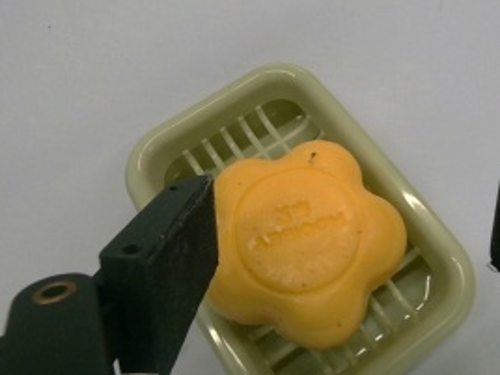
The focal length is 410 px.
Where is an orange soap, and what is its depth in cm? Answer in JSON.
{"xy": [308, 239], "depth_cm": 11.8}
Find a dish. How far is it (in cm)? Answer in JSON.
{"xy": [444, 262], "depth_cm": 13.3}
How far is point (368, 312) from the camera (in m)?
0.142
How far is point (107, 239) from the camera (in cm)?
17.3
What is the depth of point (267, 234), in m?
0.120
